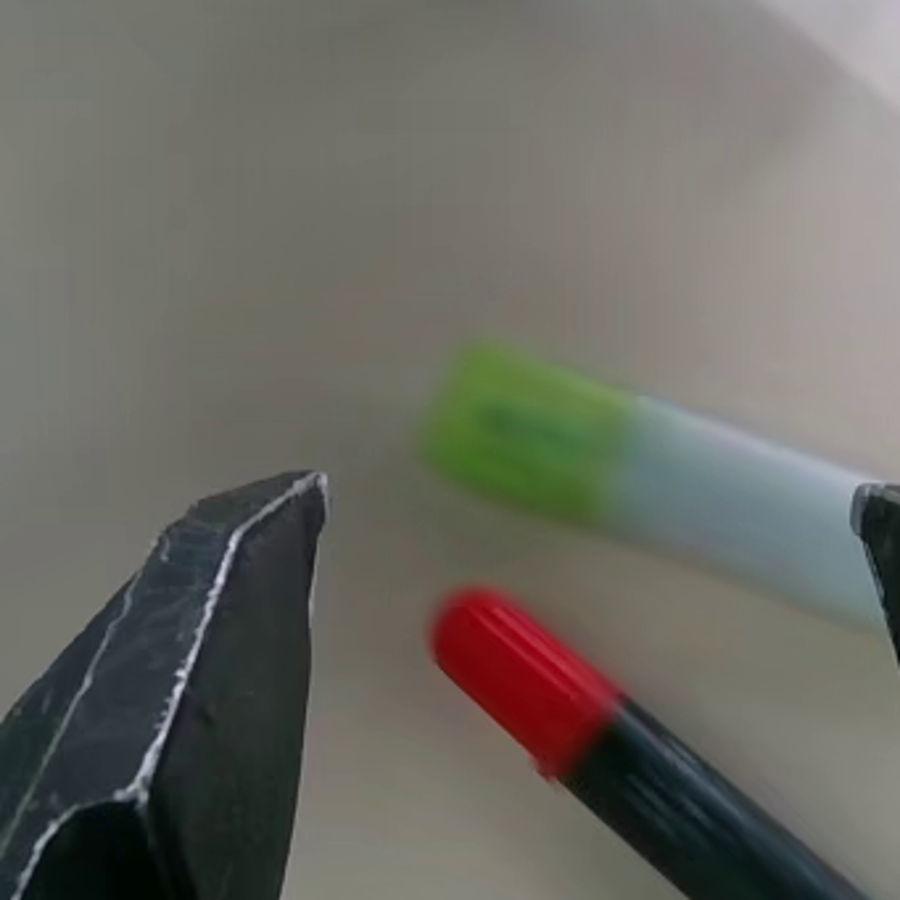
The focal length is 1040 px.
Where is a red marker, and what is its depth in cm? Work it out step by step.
Pixel: (748, 872)
Endpoints: (644, 855), (716, 771)
Size in the image = sqrt((716 - 644)^2 + (855 - 771)^2) = 111 px
Actual size: about 1.7 cm
Distance from the camera = focal length * actual size / size in the image = 1040 * 1.7 / 111 = 15.9 cm
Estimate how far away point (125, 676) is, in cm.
6.3
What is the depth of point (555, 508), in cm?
19.0
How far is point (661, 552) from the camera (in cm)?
18.7
